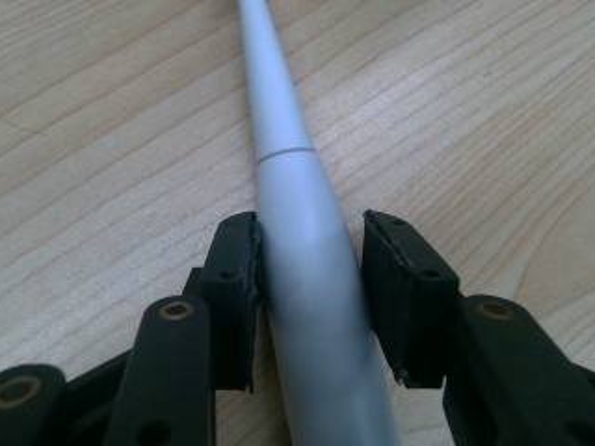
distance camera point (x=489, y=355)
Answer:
About 6.0 cm
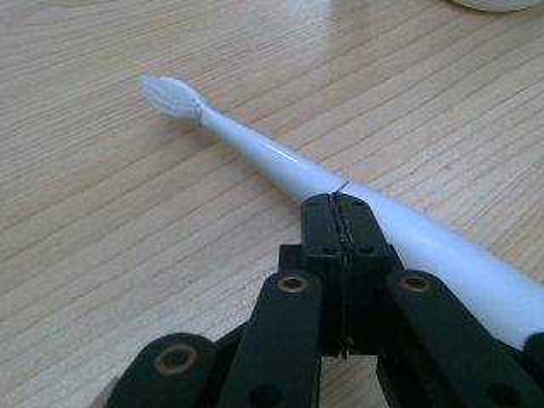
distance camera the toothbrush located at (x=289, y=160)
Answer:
About 11.9 cm
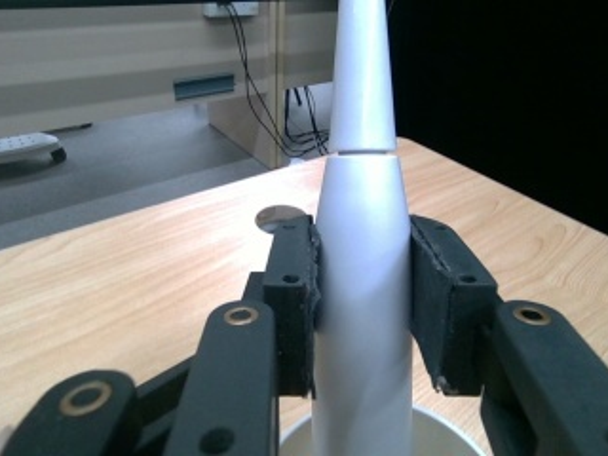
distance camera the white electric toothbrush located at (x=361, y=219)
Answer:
About 9.1 cm
